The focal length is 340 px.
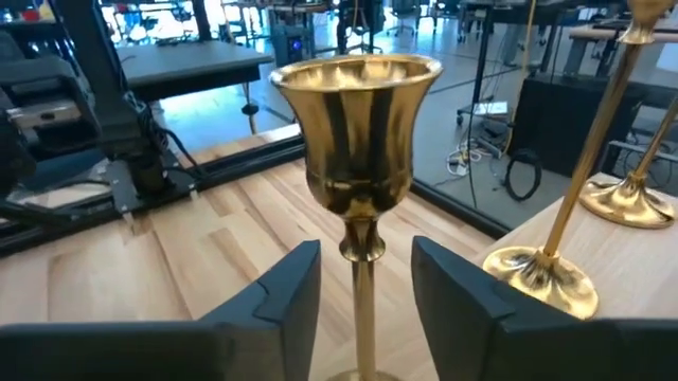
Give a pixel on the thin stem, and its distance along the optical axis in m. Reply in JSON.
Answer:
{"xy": [360, 308], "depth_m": 0.099}

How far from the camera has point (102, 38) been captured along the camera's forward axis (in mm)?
463

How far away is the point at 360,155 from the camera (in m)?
0.066

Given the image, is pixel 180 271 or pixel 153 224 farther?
pixel 153 224

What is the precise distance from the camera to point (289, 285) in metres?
0.071

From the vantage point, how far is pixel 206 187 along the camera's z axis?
0.631 metres

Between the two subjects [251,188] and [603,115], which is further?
[251,188]

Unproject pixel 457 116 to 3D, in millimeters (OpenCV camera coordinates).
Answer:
(1100, -687, 3114)

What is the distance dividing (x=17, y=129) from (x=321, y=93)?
0.727 feet

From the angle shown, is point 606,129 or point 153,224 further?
point 153,224

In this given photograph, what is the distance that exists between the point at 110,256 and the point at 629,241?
1.933 ft

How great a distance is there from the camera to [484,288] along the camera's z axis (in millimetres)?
72

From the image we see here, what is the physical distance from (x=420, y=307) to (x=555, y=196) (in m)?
2.325

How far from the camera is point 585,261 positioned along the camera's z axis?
0.785ft

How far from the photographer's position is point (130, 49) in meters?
1.152

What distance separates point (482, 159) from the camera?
247.9 centimetres

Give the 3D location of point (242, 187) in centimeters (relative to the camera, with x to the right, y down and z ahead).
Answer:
(-17.2, -0.8, 63.0)

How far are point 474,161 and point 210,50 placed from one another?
1974 mm
